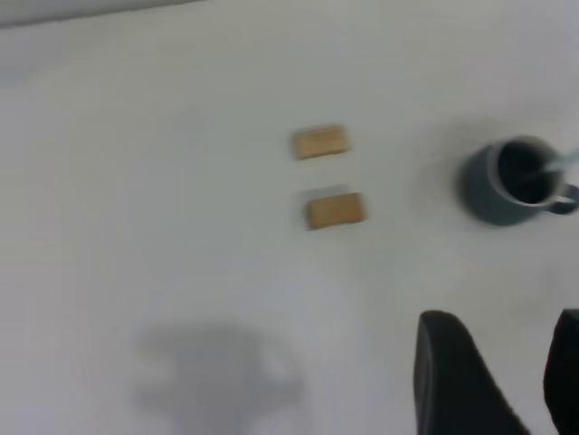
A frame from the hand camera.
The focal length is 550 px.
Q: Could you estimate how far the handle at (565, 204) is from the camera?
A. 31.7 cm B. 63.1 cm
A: B
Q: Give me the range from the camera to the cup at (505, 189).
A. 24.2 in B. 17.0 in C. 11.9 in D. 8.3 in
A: A
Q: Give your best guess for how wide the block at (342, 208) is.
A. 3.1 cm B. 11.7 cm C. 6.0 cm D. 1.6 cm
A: A
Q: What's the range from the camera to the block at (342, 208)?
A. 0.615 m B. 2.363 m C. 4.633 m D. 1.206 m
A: A
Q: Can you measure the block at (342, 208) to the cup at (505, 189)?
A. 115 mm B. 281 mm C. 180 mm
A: C
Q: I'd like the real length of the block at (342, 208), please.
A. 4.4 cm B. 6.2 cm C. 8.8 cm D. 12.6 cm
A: B
